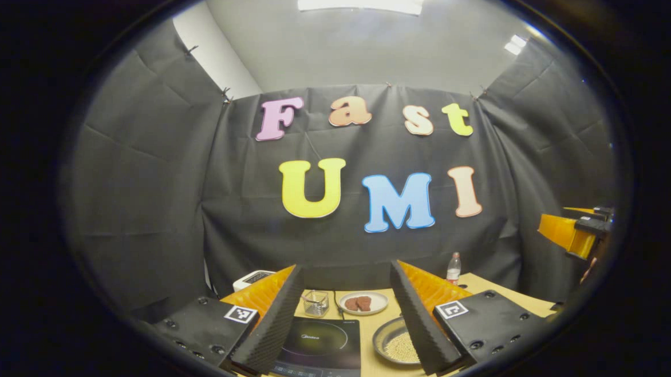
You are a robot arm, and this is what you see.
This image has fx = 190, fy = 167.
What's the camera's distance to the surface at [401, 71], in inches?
76.6 in
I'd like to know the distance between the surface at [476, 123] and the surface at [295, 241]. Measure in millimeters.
1549 mm
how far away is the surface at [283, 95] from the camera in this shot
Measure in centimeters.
114.6 cm
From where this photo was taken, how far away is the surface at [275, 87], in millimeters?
2497 mm
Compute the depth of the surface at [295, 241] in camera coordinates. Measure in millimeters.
893 mm
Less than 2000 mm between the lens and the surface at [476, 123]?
yes
